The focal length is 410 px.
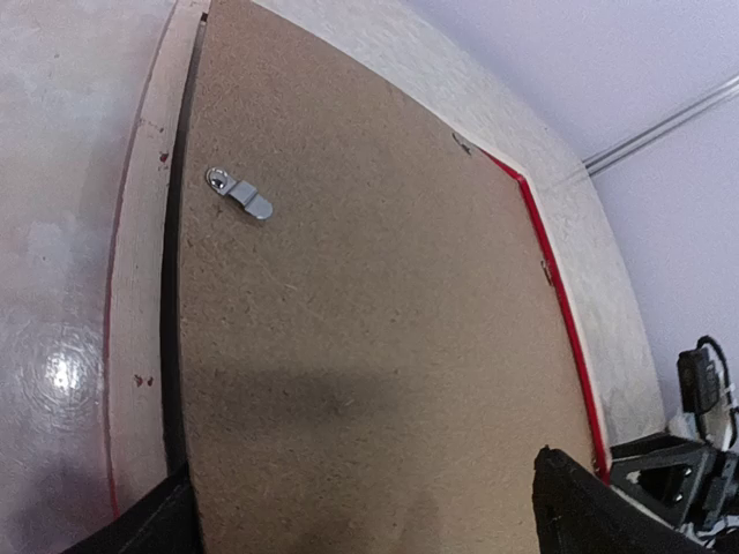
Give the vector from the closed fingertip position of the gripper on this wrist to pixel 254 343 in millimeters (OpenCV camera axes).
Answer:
(-36, -31, 24)

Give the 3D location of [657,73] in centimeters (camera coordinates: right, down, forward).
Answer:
(52.6, -37.5, 55.1)

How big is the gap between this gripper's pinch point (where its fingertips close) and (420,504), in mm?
54

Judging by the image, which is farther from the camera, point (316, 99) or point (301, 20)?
point (301, 20)

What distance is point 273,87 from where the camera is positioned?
175 mm

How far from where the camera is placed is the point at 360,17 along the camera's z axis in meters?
0.318

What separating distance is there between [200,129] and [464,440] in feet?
0.545

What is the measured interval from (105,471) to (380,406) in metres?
0.095

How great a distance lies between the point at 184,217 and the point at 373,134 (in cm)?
13.2

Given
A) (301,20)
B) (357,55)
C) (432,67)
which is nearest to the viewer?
(301,20)

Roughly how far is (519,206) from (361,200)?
213 mm

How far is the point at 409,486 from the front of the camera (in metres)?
0.134

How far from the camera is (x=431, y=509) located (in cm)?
13.6

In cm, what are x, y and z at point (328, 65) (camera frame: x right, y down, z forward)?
(-2.5, -12.8, 22.2)

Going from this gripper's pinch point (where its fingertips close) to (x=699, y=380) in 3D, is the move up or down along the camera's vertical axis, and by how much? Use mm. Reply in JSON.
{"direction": "down", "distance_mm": 32}

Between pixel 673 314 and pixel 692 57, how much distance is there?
1.615 feet

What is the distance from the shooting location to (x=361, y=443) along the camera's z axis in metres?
0.129

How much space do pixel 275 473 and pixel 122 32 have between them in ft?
0.669

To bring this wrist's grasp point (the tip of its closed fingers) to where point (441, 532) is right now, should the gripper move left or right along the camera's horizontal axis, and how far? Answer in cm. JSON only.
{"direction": "right", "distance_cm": 2.6}

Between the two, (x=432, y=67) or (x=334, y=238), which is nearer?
(x=334, y=238)

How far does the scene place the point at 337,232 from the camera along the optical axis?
6.46 inches

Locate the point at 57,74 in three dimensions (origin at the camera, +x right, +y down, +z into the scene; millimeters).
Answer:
(-131, -85, 120)

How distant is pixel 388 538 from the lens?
118mm

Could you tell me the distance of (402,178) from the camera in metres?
0.218

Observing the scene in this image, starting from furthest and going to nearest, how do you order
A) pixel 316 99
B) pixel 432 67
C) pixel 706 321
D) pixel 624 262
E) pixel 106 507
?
1. pixel 624 262
2. pixel 706 321
3. pixel 432 67
4. pixel 316 99
5. pixel 106 507

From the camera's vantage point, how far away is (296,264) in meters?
0.142
